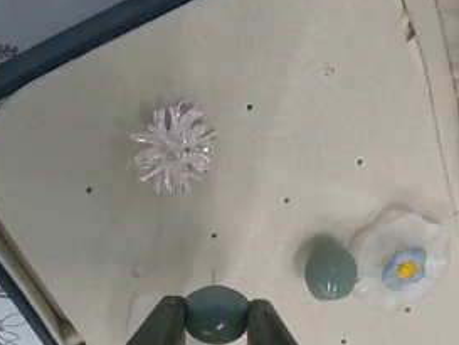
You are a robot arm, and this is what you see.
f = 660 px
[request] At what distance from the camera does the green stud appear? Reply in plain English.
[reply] The estimated depth of the green stud from the camera is 0.138 m.
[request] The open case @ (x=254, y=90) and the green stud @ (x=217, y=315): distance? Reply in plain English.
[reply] The segment joining the open case and the green stud has a length of 0.051 m.
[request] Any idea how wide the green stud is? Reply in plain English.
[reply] The physical width of the green stud comes out to 0.014 m.
